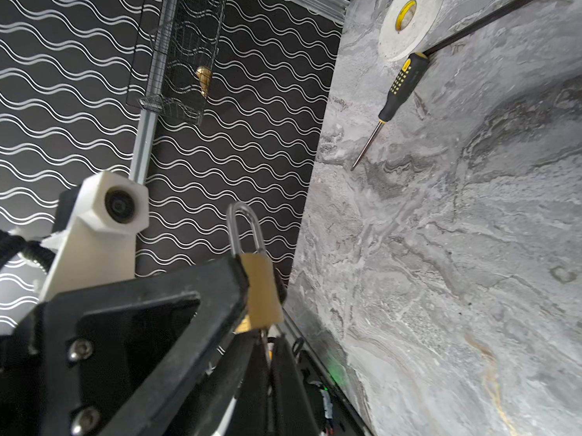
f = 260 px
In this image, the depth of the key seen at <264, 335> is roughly nine centimetres.
